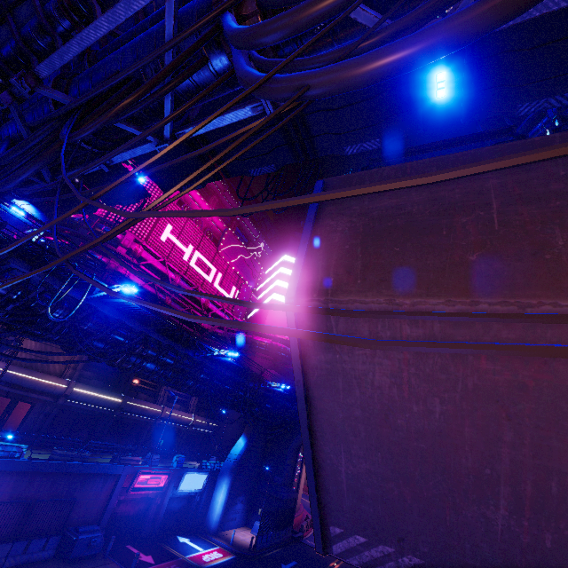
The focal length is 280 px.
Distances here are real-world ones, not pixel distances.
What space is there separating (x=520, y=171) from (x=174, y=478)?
99.7ft

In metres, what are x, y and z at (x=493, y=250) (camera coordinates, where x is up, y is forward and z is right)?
(0.41, 3.48, 2.56)

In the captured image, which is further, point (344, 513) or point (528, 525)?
point (344, 513)

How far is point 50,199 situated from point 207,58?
3413 mm

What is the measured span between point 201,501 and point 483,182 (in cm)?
3416

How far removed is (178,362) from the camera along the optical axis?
17.5 meters

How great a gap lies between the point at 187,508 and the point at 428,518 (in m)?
31.0

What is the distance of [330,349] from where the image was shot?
4.23 metres

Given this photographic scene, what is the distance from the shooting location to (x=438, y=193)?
427 cm

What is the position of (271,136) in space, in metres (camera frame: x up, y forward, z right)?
(5.82, 11.18, -0.51)

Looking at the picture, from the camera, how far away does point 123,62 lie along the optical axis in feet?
17.7

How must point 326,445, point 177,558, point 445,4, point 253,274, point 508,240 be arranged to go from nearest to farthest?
point 445,4, point 508,240, point 326,445, point 177,558, point 253,274

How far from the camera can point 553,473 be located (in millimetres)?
3281

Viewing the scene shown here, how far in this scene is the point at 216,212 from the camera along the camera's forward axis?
1.34m

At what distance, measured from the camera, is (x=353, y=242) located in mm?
4438

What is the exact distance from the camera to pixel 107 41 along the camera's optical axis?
7621 mm

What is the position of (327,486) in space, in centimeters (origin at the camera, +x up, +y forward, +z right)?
(-348, 488, 75)

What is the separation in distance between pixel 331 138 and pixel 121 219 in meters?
22.6

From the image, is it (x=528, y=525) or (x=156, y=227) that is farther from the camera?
(x=156, y=227)

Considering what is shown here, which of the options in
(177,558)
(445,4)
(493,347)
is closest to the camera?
(493,347)

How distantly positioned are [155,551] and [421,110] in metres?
31.0

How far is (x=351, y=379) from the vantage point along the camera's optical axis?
418 cm
